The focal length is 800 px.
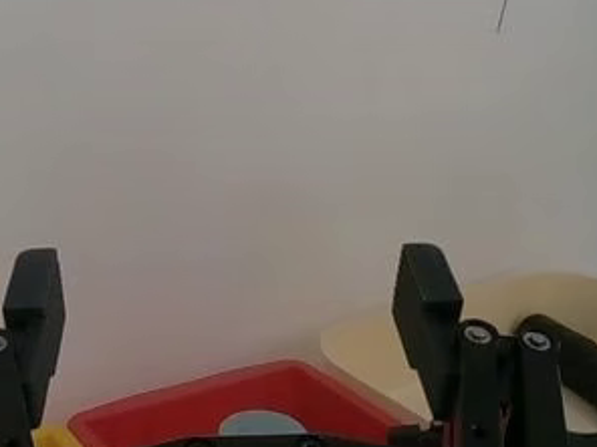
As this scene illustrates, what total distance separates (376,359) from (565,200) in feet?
0.969

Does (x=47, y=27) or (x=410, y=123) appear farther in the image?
(x=410, y=123)

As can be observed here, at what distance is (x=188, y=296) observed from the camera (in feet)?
1.864

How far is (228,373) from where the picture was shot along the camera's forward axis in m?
0.606

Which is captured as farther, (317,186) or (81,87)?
(317,186)

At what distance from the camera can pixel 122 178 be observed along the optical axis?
508mm

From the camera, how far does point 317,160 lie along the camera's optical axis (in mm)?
629

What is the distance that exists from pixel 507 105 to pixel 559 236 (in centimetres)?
18.4

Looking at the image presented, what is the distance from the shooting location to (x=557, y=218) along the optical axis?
0.855 metres

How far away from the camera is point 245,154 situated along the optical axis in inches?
22.68

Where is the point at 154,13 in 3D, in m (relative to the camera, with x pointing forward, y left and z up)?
(0.498, 0.093, 0.135)

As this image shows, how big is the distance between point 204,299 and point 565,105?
1.443 ft

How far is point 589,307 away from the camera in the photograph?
2.783ft

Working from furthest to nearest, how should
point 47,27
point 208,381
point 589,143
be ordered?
point 589,143 > point 208,381 > point 47,27

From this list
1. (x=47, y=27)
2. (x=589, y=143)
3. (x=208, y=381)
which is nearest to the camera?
(x=47, y=27)

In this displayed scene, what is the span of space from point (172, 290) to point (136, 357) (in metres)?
0.052

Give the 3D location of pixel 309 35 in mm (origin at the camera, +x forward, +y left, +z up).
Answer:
(588, -8, 140)

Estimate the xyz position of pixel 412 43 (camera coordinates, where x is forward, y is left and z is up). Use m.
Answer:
(0.658, -0.093, 0.149)

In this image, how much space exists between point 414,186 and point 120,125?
310mm

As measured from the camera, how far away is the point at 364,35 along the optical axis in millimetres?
622

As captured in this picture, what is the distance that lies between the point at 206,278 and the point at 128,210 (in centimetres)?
9.0

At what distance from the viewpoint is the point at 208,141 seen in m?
0.551

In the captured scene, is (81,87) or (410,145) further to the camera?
(410,145)
